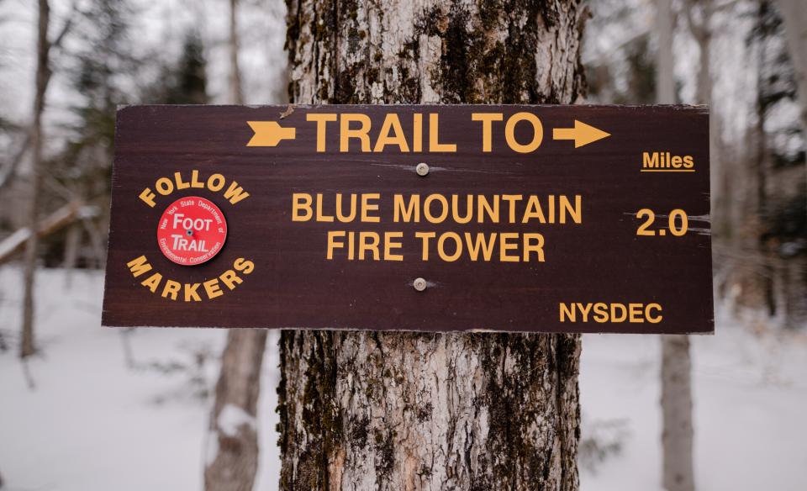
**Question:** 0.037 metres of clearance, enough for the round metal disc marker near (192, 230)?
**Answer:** No.

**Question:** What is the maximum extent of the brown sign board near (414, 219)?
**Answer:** Probably 0.608 metres.

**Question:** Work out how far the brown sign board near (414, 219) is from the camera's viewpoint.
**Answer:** I'd estimate 0.515 metres.

